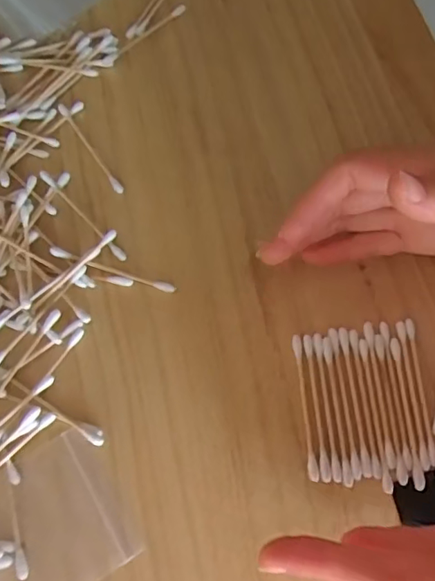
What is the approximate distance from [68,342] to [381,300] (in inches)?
6.63

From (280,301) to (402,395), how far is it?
0.255ft

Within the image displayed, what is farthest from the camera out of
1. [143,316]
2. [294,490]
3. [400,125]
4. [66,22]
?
[66,22]

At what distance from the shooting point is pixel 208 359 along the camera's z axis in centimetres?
28.1

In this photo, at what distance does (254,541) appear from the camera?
25.4 cm

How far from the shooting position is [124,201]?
1.017ft

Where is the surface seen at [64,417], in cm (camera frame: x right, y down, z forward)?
(-7.7, 6.4, 27.1)

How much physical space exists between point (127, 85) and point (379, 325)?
21.8 centimetres

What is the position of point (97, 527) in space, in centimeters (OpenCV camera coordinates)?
(-5.7, 11.2, 25.9)

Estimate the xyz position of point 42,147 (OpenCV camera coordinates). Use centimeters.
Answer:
(-10.8, -8.8, 32.1)

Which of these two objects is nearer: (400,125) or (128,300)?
(128,300)

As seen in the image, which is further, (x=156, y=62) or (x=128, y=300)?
(x=156, y=62)

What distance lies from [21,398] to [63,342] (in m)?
0.035

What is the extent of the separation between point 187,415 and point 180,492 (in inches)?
1.42

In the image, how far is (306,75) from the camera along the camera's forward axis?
13.22 inches

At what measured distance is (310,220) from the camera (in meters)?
0.241

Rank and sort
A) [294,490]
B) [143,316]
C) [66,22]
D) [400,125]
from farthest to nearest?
1. [66,22]
2. [400,125]
3. [143,316]
4. [294,490]

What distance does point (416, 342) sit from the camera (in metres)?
0.275

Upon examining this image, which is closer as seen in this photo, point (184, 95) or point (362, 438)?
point (362, 438)

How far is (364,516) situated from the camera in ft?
0.830

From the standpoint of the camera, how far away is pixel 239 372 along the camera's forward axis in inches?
10.96

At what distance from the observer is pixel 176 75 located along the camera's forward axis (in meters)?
0.343

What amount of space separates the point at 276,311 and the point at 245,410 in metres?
0.054
